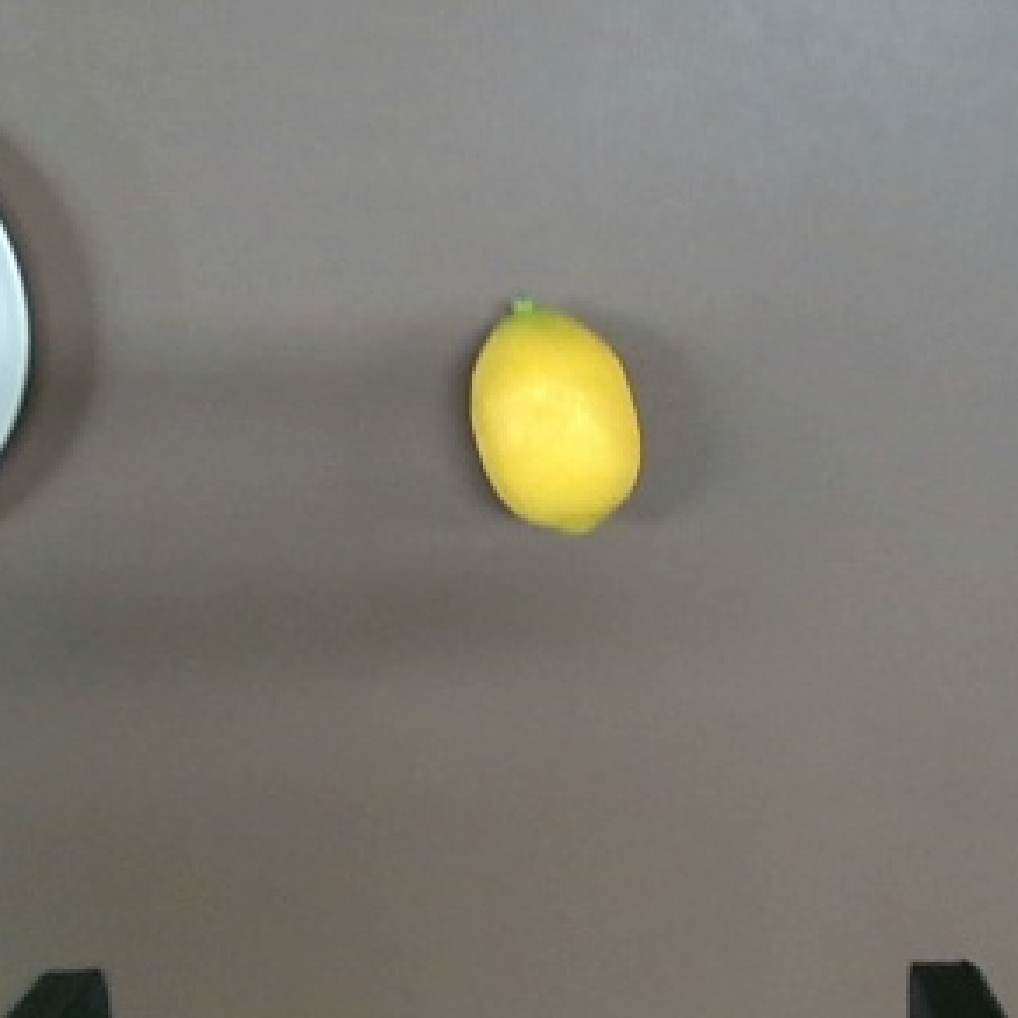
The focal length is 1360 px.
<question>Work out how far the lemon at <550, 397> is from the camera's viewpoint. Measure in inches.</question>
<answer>Approximately 19.7 in</answer>
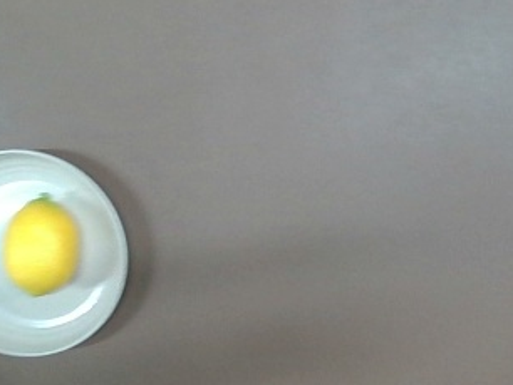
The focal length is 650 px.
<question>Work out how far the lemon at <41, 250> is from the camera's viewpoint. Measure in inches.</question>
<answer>Approximately 22.3 in</answer>
